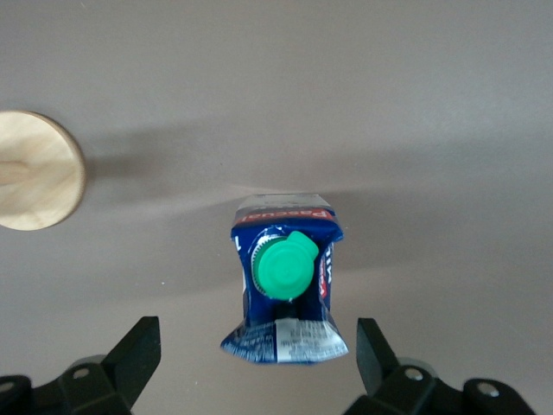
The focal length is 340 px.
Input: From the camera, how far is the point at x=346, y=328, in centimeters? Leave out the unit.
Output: 38.5
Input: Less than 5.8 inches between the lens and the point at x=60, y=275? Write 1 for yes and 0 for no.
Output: 0
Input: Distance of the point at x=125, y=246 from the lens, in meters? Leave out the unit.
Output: 0.365
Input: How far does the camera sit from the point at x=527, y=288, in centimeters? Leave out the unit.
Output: 38.1
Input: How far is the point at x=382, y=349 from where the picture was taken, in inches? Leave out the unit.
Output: 4.7
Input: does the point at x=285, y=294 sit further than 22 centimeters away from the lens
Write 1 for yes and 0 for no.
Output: 0
